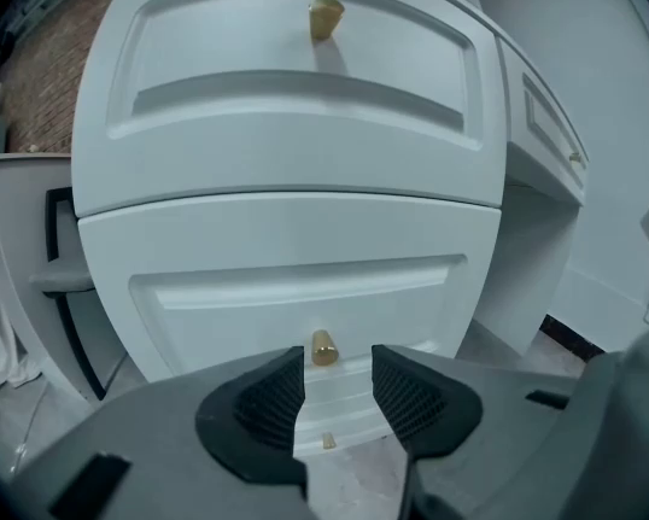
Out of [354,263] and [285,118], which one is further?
[354,263]

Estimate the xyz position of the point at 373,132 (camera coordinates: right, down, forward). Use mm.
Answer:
(30, -83, 100)

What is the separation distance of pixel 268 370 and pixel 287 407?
31mm

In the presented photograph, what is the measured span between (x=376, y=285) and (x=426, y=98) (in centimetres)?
15.2

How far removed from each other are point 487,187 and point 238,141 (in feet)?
0.68

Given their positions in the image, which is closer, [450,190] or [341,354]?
[450,190]

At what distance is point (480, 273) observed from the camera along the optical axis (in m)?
0.16

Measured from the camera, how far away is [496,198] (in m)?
0.13

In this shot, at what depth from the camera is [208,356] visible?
0.14 meters

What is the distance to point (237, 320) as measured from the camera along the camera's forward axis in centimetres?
12.9

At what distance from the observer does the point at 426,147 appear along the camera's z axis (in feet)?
0.35

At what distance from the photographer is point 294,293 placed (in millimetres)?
133

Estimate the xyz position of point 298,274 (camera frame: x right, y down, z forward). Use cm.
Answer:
(-1.9, 1.1, 13.2)

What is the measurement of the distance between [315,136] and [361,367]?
0.21 m

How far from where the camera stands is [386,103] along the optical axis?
0.10 meters

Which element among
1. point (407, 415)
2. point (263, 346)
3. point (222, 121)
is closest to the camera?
point (407, 415)

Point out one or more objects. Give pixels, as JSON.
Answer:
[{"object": "top drawer", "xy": [290, 83]}, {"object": "brass knob", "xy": [326, 19]}]

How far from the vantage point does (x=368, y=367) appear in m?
0.17
